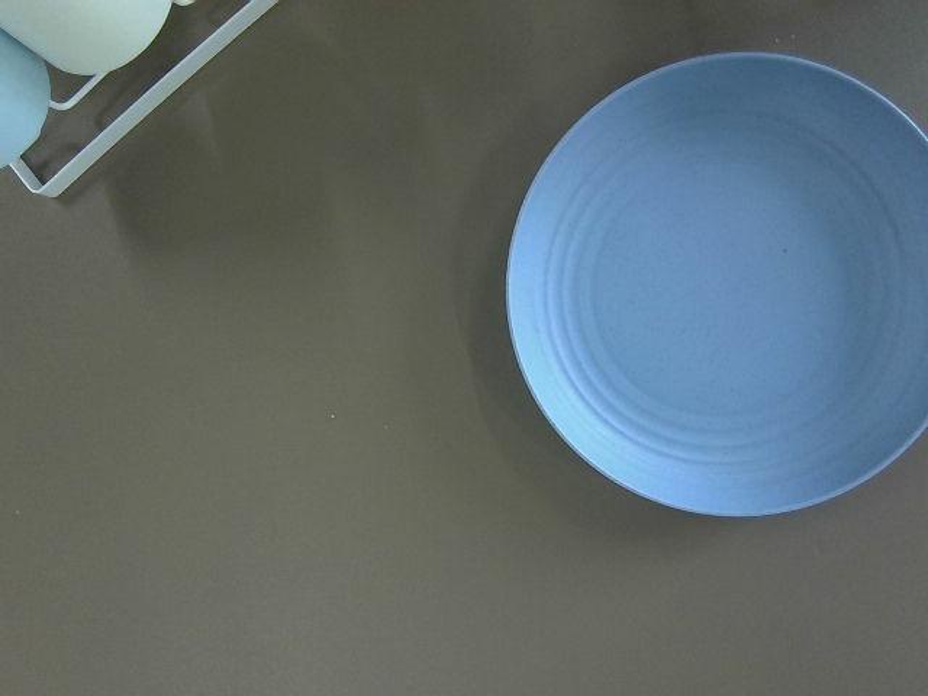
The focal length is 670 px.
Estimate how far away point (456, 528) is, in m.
0.37
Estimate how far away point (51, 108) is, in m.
0.37
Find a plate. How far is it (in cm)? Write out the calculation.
Location: (725, 283)
Edge pixels: (717, 54), (717, 515)
Apparent size = 515 - 54 = 461 px
Physical size: about 22.9 cm
Depth = focal length * physical size / apparent size = 670 * 22.9 / 461 = 33.3 cm
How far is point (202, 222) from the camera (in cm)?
37.3
